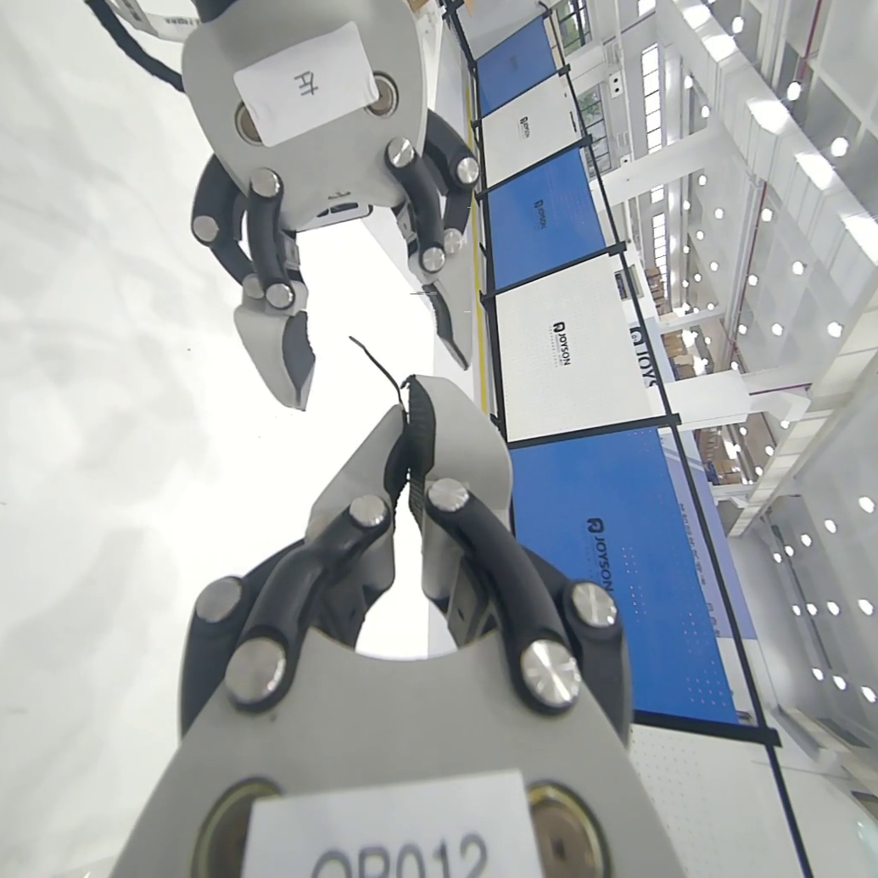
How long is the white sticker at pixel [305, 86] from one end to the other, in millimetres? Tell me briefly. That's around 45 millimeters.
Give me the range from the camera to the white sticker at pixel [305, 86]. Use millimetres. Tell me briefly. I'd estimate 133 millimeters.
